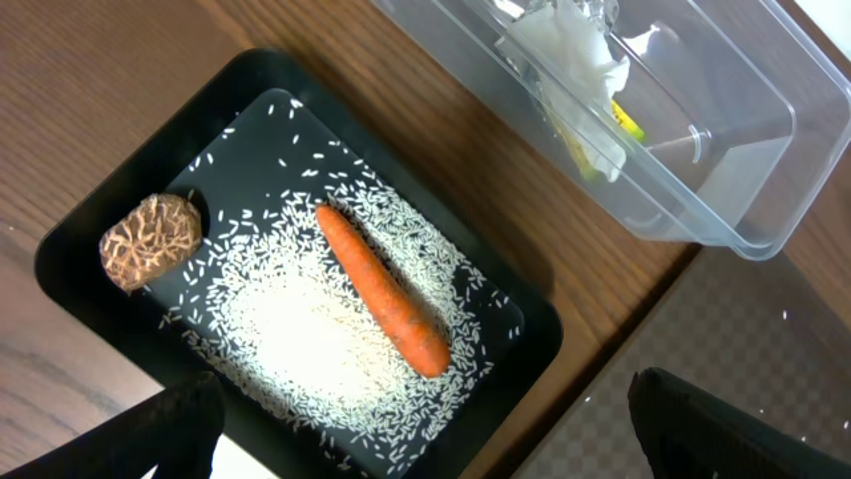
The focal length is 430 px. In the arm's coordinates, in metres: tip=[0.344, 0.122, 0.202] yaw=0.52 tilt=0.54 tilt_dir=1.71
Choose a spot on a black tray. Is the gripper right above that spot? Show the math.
Black tray: pixel (120, 317)
Spot straight below the gripper: (363, 303)
Offset right in the picture ≈ -0.148 m
Offset up in the picture ≈ -0.007 m
Picture right, in the arm's axes = (cos(yaw), sin(yaw)) = (cos(0.52), sin(0.52)) = (0.868, 0.497)
Picture up, in the arm's axes = (-sin(yaw), cos(yaw)) = (-0.497, 0.868)
Move = offset right × picture right + offset up × picture up = -0.148 × (0.868, 0.497) + (-0.007) × (-0.497, 0.868) = (-0.125, -0.080) m
Goal = tip + move = (0.344, 0.122) + (-0.125, -0.080) = (0.219, 0.042) m
Distance to move = √((-0.125)² + (-0.080)²) = 0.148 m
Lined up (within 0.02 m)? 0.148 ≥ 0.02, so no
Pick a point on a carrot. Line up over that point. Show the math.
Carrot: pixel (403, 321)
Spot straight below the gripper: (363, 303)
Offset right in the picture ≈ 0.025 m
Offset up in the picture ≈ -0.011 m
Picture right, in the arm's axes = (cos(yaw), sin(yaw)) = (cos(0.52), sin(0.52)) = (0.868, 0.497)
Picture up, in the arm's axes = (-sin(yaw), cos(yaw)) = (-0.497, 0.868)
Move = offset right × picture right + offset up × picture up = 0.025 × (0.868, 0.497) + (-0.011) × (-0.497, 0.868) = (0.027, 0.003) m
Goal = tip + move = (0.344, 0.122) + (0.027, 0.003) = (0.371, 0.125) m
Distance to move = √(0.027² + 0.003²) = 0.027 m
Lined up before moving (within 0.02 m)? 0.027 ≥ 0.02, so no
